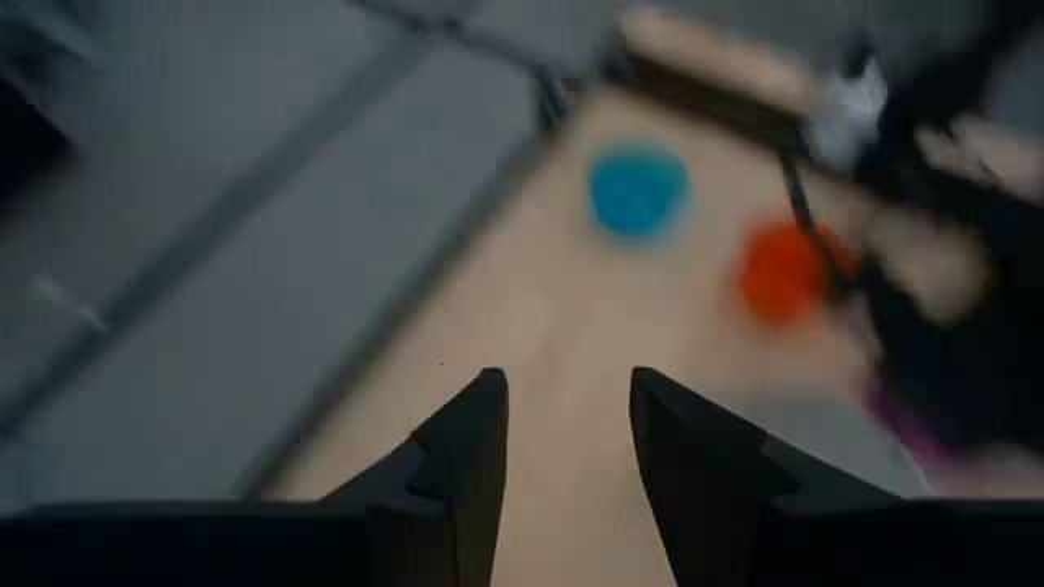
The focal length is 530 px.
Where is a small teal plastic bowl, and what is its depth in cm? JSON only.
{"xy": [640, 176], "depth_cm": 64.3}
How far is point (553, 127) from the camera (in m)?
0.68
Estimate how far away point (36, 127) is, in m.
1.50
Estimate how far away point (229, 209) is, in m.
1.54
